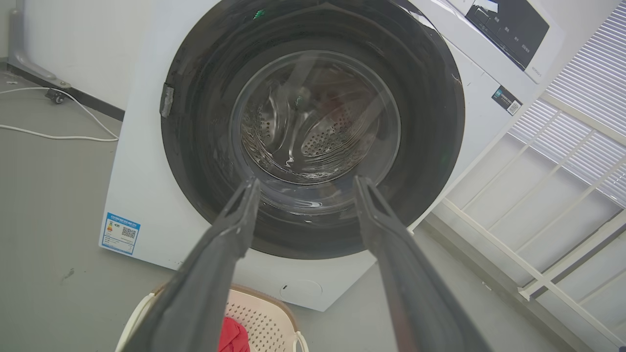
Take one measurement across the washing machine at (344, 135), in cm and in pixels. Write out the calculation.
Actual span ≈ 63.0 cm
Edge pixels: (133, 84), (470, 166)
Span in the image = √((470 − 133)² + (166 − 84)²) = 347 px
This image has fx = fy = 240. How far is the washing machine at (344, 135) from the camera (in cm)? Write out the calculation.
Depth = focal length × actual span ÷ span in the image = 240 × 63.0 ÷ 347 = 43.6 cm
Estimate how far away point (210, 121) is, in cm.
39.7
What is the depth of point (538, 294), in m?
1.554
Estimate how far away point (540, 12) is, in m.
0.377
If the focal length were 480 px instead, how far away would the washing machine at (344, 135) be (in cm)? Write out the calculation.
Depth = focal length × actual span ÷ span in the image = 480 × 63.0 ÷ 347 = 87.1 cm
